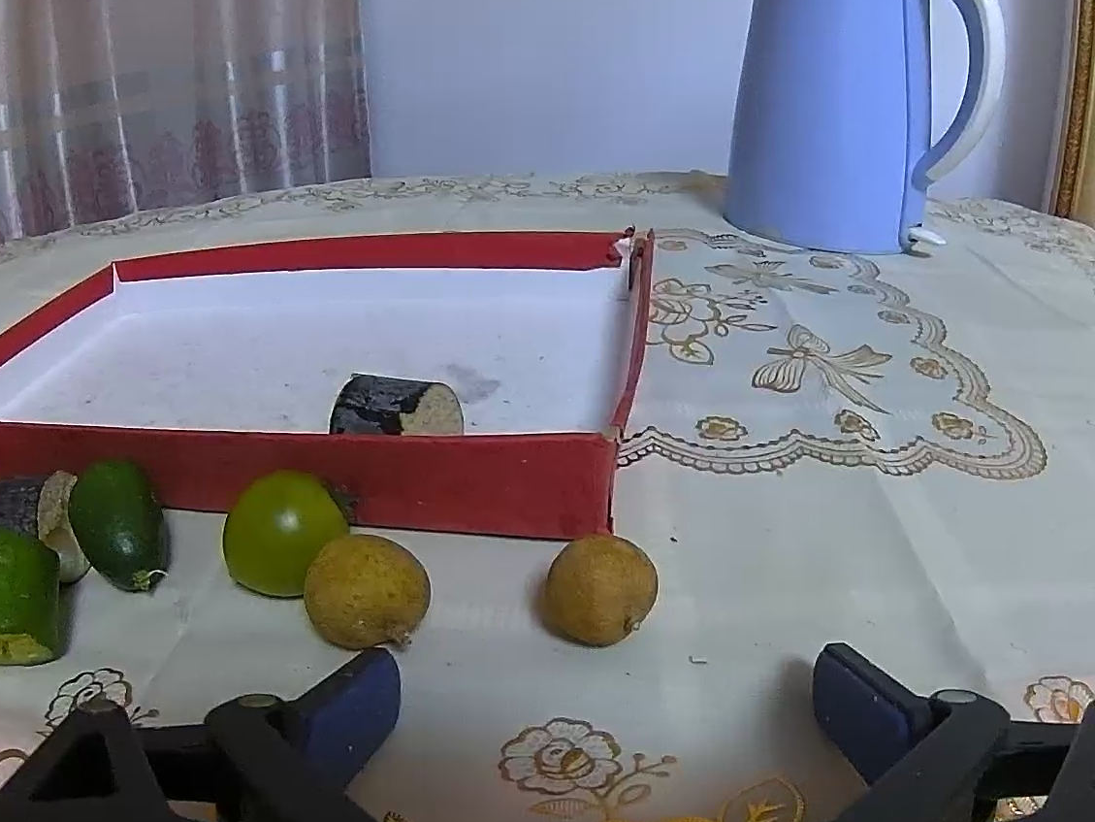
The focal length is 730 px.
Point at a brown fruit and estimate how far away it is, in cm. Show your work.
Position in the image: (600, 563)
Opposite edges: (572, 642), (626, 539)
Apparent size = √((626 - 572)² + (642 - 539)²) = 116 px
Physical size ≈ 2.7 cm
Depth = focal length · physical size / apparent size = 730 · 2.7 / 116 = 17.0 cm
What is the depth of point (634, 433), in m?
0.253
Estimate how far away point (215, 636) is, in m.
0.166
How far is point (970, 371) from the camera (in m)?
0.305
